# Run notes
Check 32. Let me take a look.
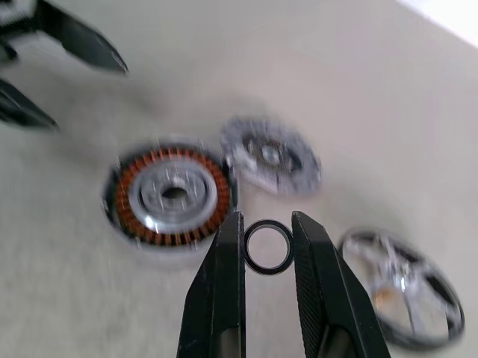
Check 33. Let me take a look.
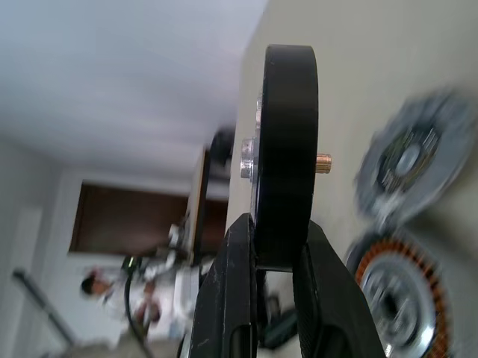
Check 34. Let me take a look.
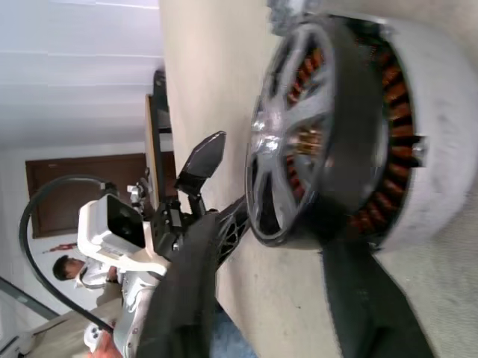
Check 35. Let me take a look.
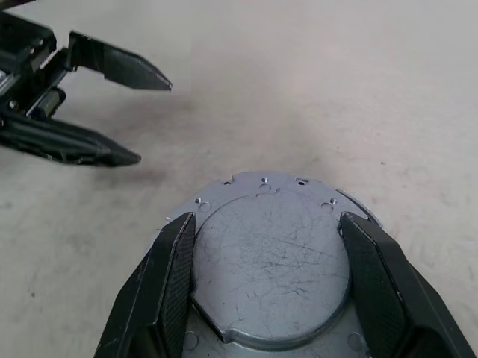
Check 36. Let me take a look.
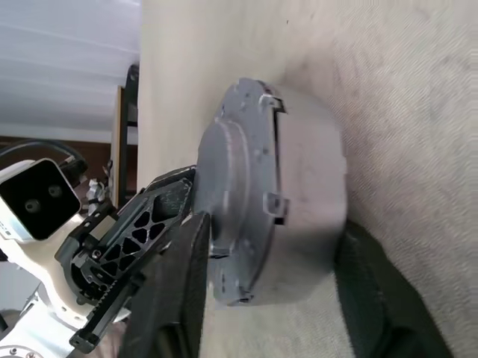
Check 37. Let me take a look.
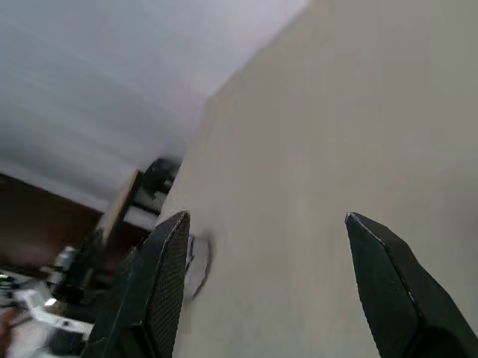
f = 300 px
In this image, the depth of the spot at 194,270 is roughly 384 mm.
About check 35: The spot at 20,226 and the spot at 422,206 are 223 mm apart.
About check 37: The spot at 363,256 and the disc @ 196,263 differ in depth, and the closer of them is the spot at 363,256.
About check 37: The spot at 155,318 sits 66 mm from the camera.
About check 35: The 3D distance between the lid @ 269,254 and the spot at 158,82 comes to 165 mm.
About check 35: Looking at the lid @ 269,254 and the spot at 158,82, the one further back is the spot at 158,82.
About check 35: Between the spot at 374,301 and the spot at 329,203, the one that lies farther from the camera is the spot at 329,203.
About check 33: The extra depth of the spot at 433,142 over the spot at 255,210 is 82 mm.
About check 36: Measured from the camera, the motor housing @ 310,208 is 81 mm away.
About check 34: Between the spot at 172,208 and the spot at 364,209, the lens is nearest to the spot at 364,209.
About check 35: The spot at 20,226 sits 172 mm from the camera.
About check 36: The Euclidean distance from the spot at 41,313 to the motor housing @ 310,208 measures 198 mm.
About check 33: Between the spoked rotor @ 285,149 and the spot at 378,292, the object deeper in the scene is the spot at 378,292.
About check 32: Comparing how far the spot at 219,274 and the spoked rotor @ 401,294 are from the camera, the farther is the spoked rotor @ 401,294.
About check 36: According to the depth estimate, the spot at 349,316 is 74 mm from the camera.
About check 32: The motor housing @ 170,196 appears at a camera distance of 192 mm.
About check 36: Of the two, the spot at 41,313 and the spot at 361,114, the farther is the spot at 41,313.
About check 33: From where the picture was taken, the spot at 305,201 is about 72 mm away.
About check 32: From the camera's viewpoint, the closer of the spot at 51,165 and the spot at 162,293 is the spot at 162,293.
